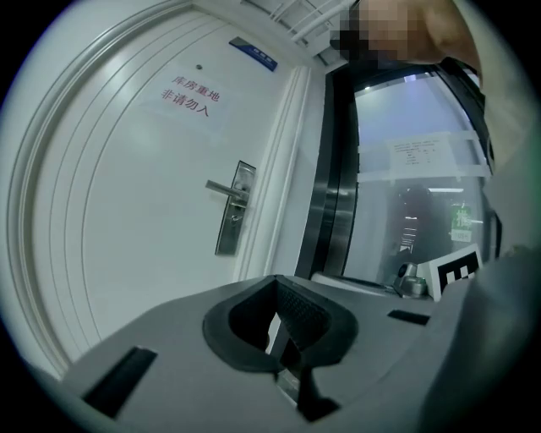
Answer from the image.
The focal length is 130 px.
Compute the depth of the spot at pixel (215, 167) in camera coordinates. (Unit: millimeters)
That's 377 millimeters.
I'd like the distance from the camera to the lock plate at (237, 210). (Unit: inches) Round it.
About 17 inches.
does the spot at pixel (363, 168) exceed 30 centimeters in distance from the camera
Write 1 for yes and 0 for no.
1
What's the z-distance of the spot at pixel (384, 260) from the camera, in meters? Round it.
Looks like 0.41 meters.
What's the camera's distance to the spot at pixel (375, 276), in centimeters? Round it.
42 centimeters, roughly.
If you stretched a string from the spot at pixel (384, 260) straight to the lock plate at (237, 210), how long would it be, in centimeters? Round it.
They're about 62 centimeters apart.
